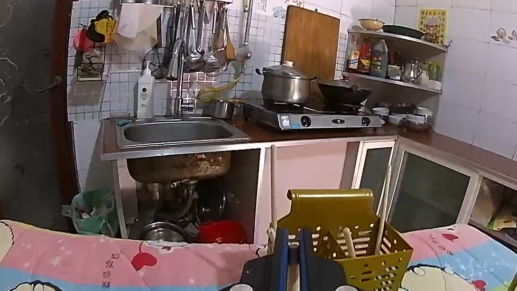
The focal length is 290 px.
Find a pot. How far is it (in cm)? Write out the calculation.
Pixel: (288, 85)
Opposite edges: (262, 83), (311, 84)
Apparent size = √((311 − 262)² + (84 − 83)²) = 49 px
Physical size ≈ 23.8 cm
Depth = focal length × physical size / apparent size = 290 × 23.8 / 49 = 140.9 cm
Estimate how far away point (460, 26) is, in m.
1.719
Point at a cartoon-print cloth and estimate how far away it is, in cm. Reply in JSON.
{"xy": [56, 289], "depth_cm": 27.6}
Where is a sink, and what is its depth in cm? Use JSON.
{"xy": [179, 132], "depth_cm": 115.0}
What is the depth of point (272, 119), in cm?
128.6
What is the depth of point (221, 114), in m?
1.481
